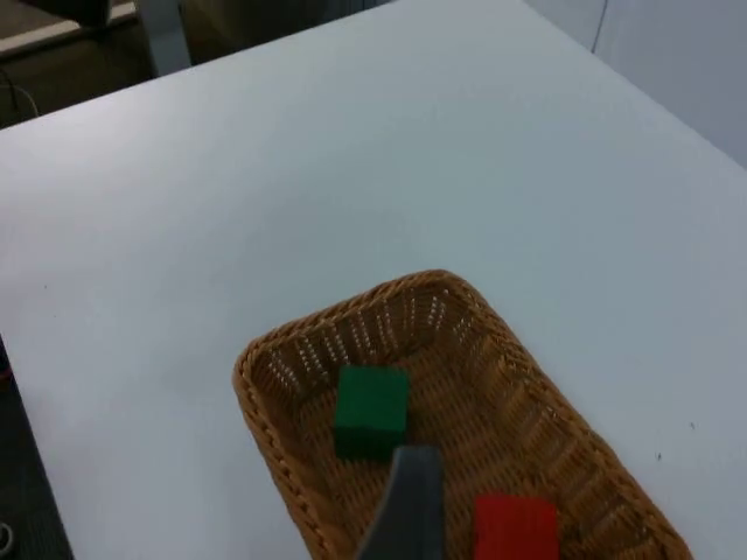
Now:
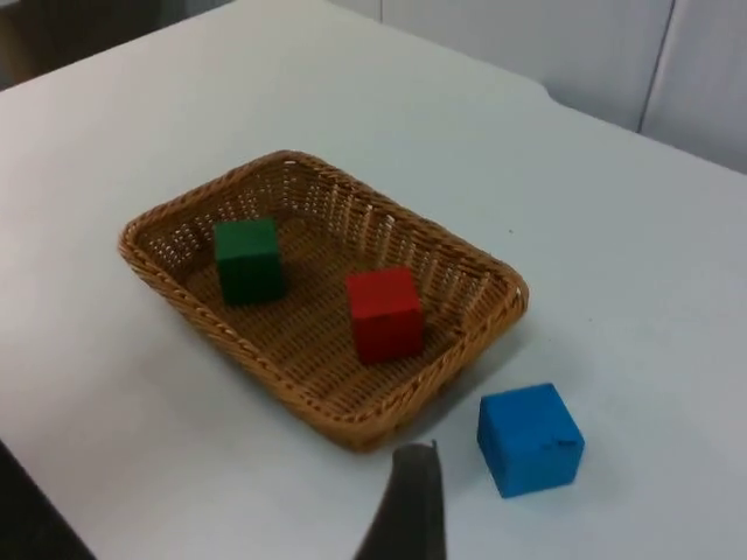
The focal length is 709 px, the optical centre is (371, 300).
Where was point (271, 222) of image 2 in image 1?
[405, 379]
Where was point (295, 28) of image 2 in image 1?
[491, 43]
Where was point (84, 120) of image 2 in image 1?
[237, 137]
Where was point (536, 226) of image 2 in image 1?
[725, 426]
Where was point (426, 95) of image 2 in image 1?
[627, 179]
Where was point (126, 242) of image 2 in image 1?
[242, 373]
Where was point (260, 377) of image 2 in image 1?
out of view
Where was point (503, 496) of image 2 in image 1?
out of view
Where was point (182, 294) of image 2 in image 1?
[286, 469]
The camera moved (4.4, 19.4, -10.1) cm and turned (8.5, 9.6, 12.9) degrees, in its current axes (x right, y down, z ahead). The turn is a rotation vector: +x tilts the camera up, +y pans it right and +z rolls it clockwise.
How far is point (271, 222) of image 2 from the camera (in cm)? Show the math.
Match in image 1: (405, 379)
Lens distortion: small
With the camera's turn undone = (405, 379) rotated by (-8.5, -9.6, -12.9) degrees = (315, 492)
Parallax in y = 492 - 222 = 270 px
Pixels from centre = 492 - 300 = 192 px
Depth = (focal length × move down - pixels from centre × move ahead) / parallax = (709 × 19.4 - 192 × (-10.1)) / 270 = (13754.6 - (-1939.2)) / 270 = 15693.8 / 270 = 58.1 cm
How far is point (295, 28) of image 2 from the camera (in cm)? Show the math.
Match in image 1: (491, 43)
Lens distortion: small
With the camera's turn undone = (491, 43) rotated by (-8.5, -9.6, -12.9) degrees = (324, 152)
Parallax in y = 152 - 28 = 124 px
Pixels from centre = 152 - 300 = -148 px
Depth = (focal length × move down - pixels from centre × move ahead) / parallax = (709 × 19.4 - (-148) × (-10.1)) / 124 = (13754.6 - 1494.8) / 124 = 12259.8 / 124 = 98.9 cm
